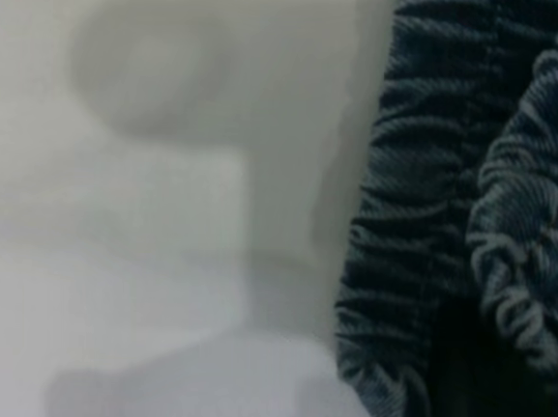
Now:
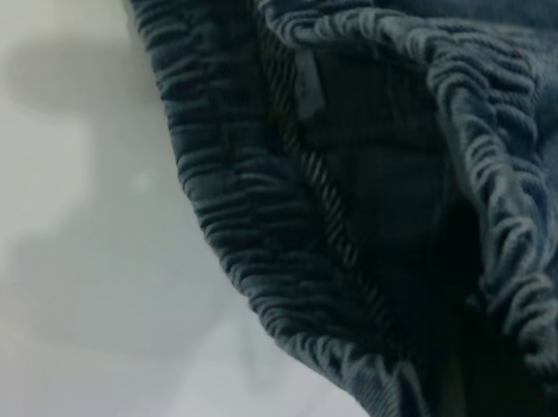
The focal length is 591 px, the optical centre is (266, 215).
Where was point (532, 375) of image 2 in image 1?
on the gripper
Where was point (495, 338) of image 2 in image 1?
on the gripper
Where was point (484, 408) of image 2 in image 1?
on the gripper
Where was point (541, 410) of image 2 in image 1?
on the gripper
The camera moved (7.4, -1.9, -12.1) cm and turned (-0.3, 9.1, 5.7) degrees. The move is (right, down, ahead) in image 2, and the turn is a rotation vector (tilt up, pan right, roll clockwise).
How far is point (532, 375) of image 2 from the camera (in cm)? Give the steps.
Match in image 1: it moves with the camera, so can't triangulate
Depth by eye ≈ 10.0 cm
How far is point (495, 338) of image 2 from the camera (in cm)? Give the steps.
Match in image 1: it moves with the camera, so can't triangulate
Depth by eye ≈ 11.0 cm
